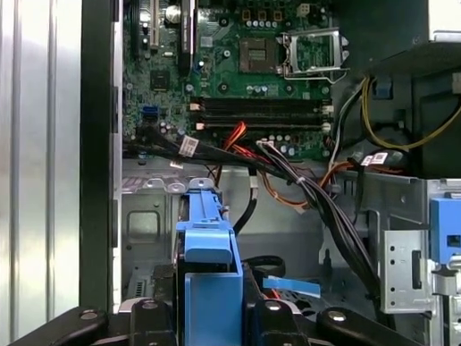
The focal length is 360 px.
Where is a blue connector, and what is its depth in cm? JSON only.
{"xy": [290, 284], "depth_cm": 21.6}
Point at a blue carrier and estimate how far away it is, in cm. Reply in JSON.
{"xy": [205, 245], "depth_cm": 12.7}
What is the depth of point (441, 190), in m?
0.261
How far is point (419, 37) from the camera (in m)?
0.280
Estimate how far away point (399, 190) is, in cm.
29.1
